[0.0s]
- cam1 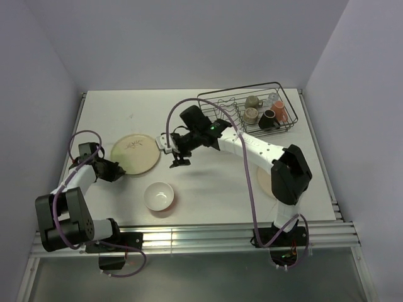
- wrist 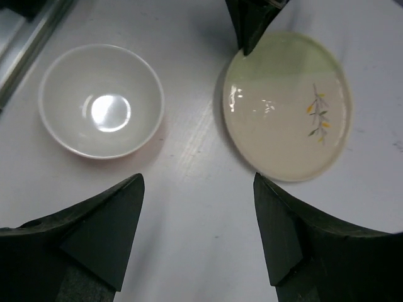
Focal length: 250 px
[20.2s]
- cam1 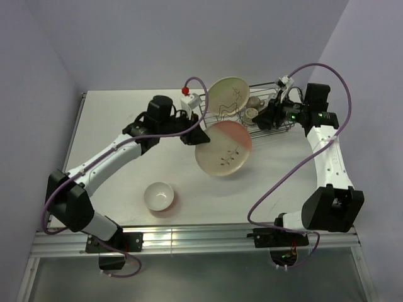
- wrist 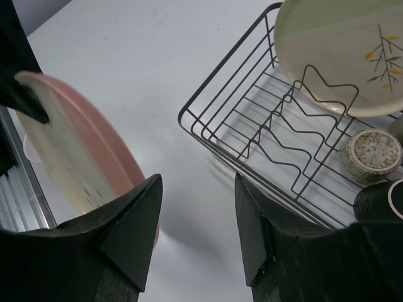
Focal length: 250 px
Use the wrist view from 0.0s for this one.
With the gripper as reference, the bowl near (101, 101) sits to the left.
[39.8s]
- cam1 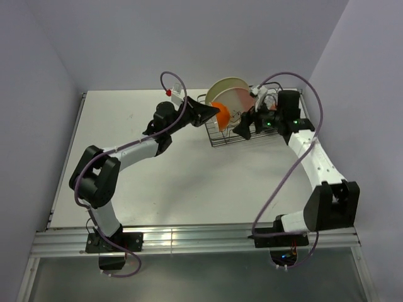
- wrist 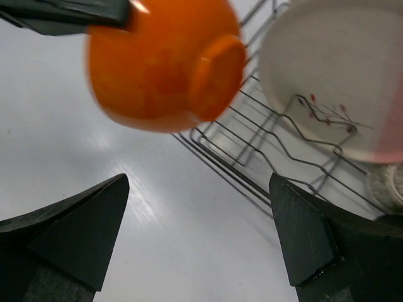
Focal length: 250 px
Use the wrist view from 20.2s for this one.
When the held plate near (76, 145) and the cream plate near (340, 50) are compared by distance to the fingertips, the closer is the held plate.
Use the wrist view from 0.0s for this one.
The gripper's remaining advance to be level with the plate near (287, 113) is 7.6 inches.
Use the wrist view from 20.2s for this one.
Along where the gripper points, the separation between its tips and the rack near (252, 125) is 9.2 inches.
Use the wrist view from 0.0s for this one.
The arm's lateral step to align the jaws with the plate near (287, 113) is 4.8 inches to the right.
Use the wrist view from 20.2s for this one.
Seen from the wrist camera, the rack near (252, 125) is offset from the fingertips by 3.3 inches to the right.
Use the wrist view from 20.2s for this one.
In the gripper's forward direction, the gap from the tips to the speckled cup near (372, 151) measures 4.9 inches.
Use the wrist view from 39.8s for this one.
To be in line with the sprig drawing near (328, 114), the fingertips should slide 5.9 inches to the right.
